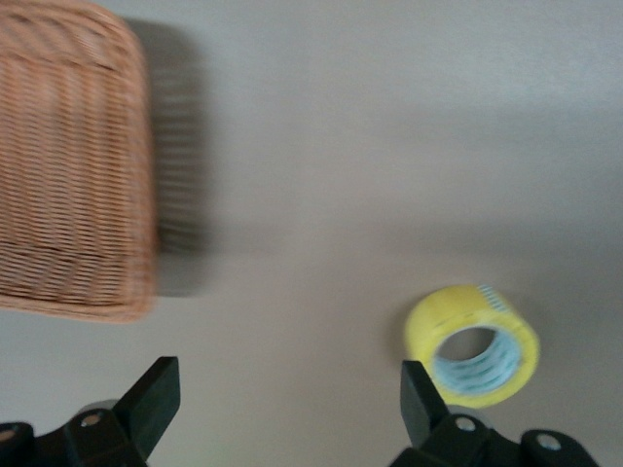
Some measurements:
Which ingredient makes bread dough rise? Yeast
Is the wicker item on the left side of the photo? Yes, the wicker item is on the left side.
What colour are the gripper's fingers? Black
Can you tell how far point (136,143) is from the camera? Roughly 27.0 cm from the viewpoint.
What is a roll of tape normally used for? Sticking or sealing things
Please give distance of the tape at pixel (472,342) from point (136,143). They're about 37.1 cm apart.
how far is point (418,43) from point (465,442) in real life About 29.3 cm.
